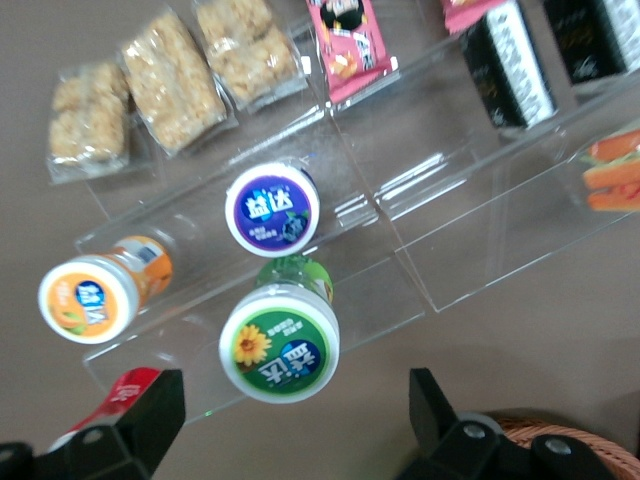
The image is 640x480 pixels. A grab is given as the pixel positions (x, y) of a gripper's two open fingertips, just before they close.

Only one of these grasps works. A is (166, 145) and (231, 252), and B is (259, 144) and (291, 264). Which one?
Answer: B

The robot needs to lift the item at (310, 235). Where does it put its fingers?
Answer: [[235, 163], [322, 246]]

